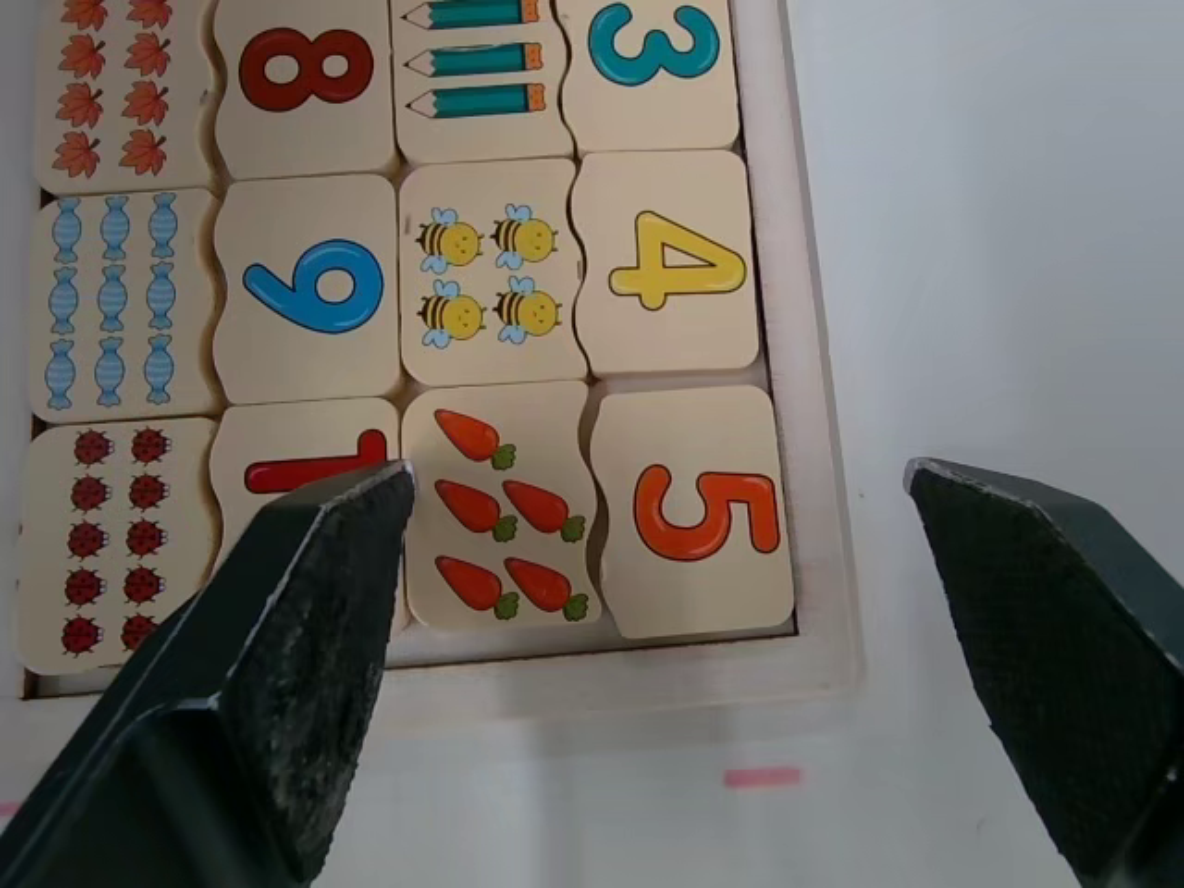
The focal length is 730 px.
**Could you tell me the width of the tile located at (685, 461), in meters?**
0.026m

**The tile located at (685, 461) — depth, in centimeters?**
11.0cm

